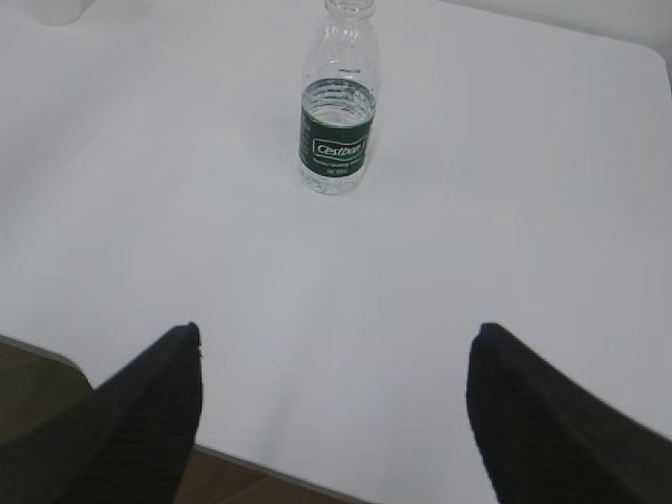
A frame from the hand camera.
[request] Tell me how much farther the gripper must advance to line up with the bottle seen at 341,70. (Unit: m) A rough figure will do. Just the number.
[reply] 0.28
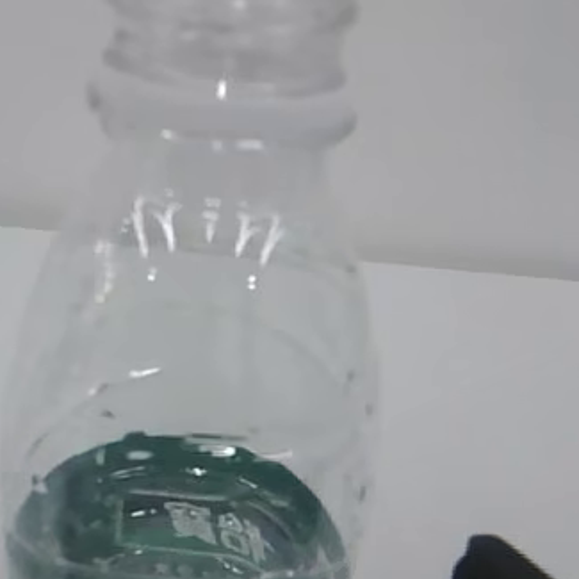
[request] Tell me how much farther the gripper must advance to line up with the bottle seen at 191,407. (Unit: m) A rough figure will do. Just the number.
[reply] 0.18
